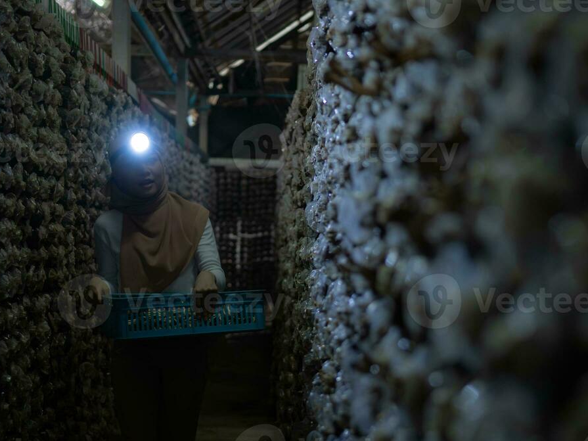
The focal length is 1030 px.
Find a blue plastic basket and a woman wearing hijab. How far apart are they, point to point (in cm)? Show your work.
Blue plastic basket: at (184, 316), depth ≈ 337.2 cm
Woman wearing hijab: at (152, 365), depth ≈ 343.4 cm
Offset in the image plane ≈ 19.8 cm
Depth offset = 343.4 - 337.2 = 6.2 cm
Straight-line distance = sqrt(offset in the image plane^2 + depth offset^2) = sqrt(19.8^2 + 6.2^2) = 20.7 cm
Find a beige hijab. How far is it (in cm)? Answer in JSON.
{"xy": [156, 238], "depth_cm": 352.0}
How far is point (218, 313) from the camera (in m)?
3.395
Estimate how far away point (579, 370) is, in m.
1.714
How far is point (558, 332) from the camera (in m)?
1.715
